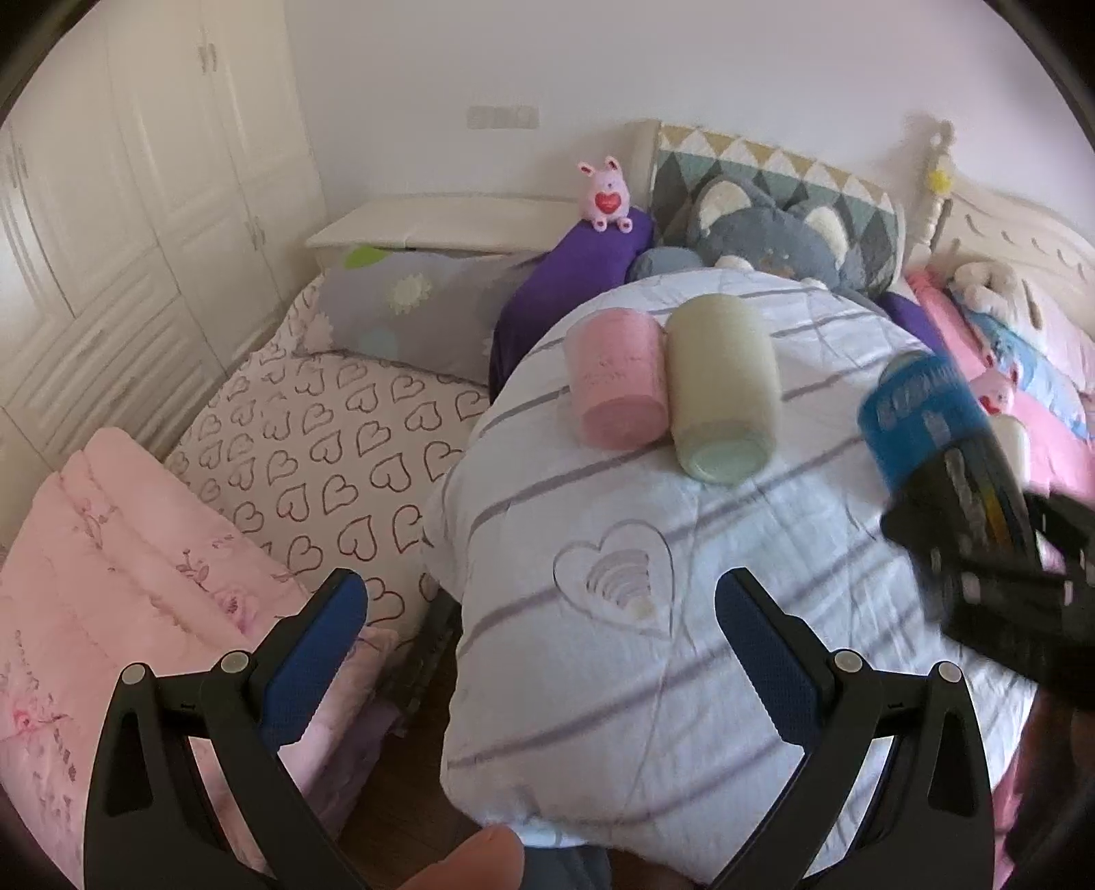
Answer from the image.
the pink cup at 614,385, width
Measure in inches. Somewhere near 2.2 in.
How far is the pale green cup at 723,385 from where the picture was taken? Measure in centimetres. The pale green cup at 723,385 sits about 21.5 cm away.
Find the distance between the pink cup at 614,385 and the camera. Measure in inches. About 9.0 in.
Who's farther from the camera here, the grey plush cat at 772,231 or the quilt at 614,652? It would be the grey plush cat.
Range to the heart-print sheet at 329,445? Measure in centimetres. The camera is 84.4 cm from the heart-print sheet at 329,445.
